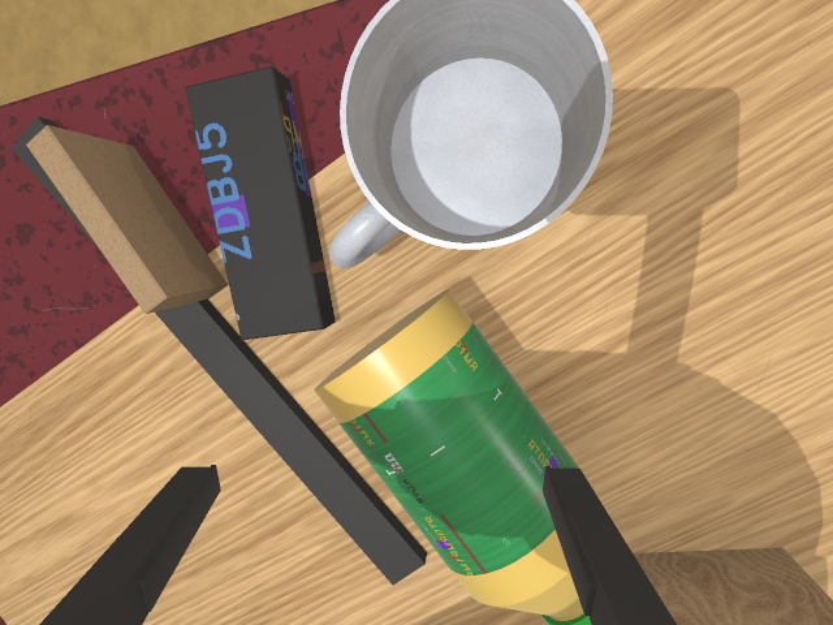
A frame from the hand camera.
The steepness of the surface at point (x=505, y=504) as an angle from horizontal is 17°.
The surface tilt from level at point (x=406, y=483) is 28°.
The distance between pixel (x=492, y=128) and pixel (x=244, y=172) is 104 millimetres.
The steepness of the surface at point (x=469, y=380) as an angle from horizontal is 45°.
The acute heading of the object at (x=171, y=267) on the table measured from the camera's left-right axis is 56°.
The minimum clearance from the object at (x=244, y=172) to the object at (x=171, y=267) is 10 millimetres.
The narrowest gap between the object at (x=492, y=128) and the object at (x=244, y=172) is 20 millimetres.
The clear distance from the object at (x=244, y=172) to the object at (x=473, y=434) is 17 millimetres.
